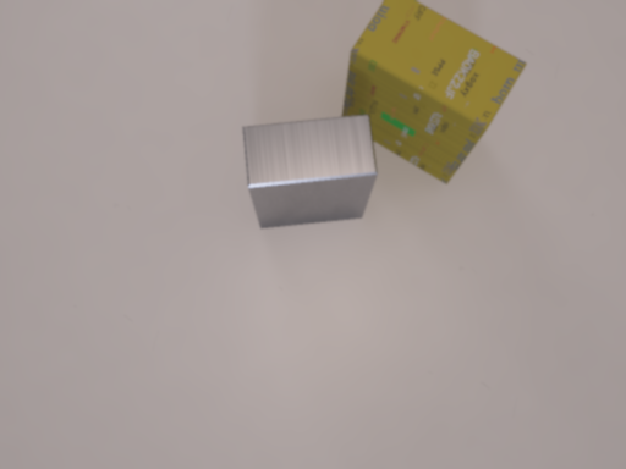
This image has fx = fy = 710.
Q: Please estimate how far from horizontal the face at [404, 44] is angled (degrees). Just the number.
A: 0
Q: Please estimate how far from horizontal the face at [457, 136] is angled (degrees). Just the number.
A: 90
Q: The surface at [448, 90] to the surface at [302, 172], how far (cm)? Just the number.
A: 6.1
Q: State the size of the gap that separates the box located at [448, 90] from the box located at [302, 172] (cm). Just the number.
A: 1.6
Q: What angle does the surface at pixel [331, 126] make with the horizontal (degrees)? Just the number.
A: 0
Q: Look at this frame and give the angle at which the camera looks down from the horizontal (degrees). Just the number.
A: 79
